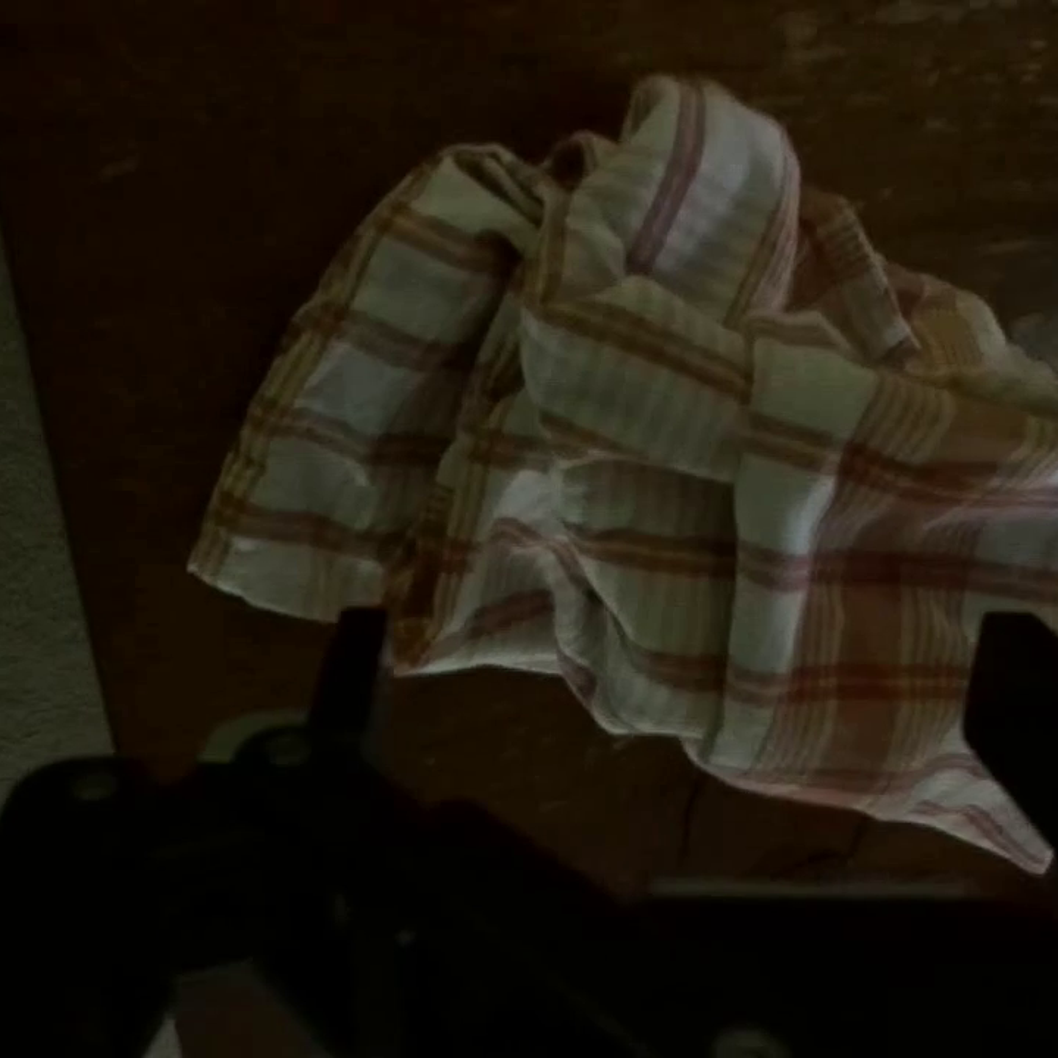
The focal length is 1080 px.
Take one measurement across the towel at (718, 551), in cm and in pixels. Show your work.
Real size ≈ 15.2 cm
Opposite edges: (633, 733), (865, 240)
Size in pixels = sqrt((865 - 633)^2 + (733 - 240)^2) = 545 px
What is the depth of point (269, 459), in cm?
26.7
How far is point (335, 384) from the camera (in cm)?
26.3
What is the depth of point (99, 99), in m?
0.233
